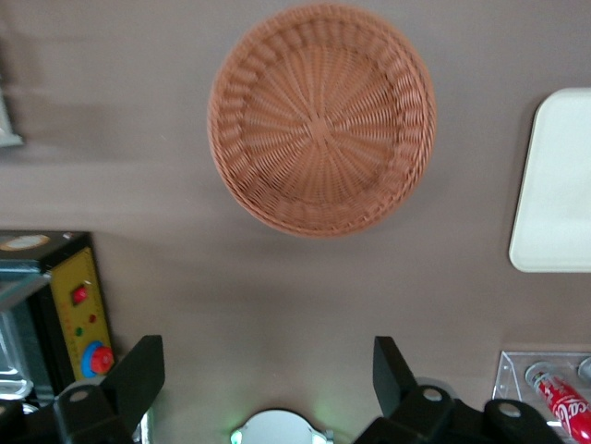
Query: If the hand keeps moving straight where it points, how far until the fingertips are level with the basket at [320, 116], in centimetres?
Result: 36.5
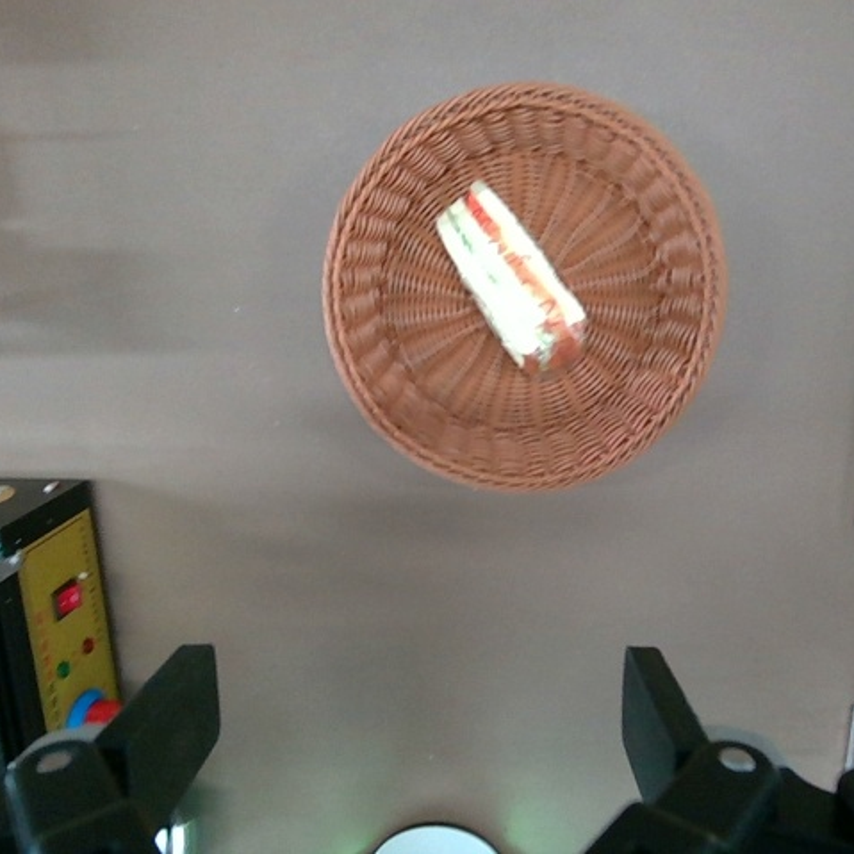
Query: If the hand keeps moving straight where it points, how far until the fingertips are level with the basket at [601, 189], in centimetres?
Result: 39.5
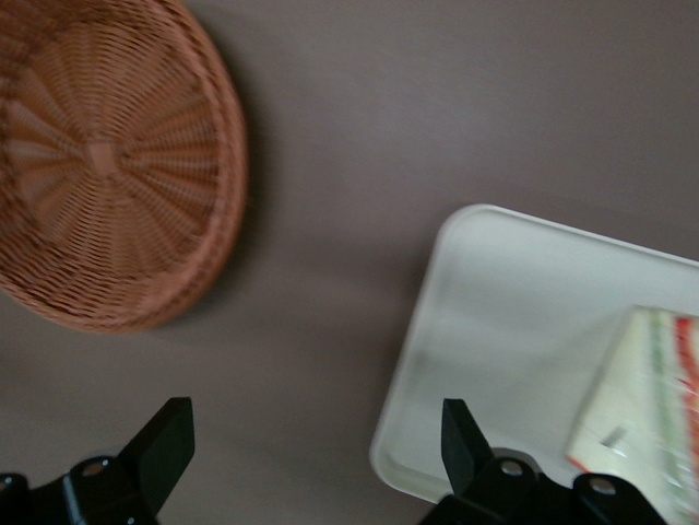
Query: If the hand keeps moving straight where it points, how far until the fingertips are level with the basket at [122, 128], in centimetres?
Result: 22.6
